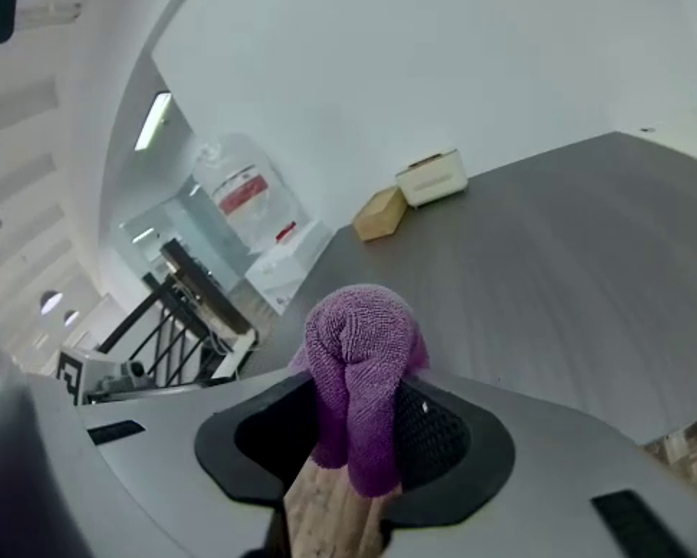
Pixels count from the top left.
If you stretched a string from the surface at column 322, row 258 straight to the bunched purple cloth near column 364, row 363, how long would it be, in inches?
about 27.3 in
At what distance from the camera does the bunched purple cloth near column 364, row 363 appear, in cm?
about 8.8 cm
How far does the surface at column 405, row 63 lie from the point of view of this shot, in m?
about 0.472 m
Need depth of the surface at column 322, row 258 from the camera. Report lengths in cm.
about 76.6 cm
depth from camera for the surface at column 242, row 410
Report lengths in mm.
about 62 mm
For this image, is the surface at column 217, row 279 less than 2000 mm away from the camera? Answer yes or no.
no
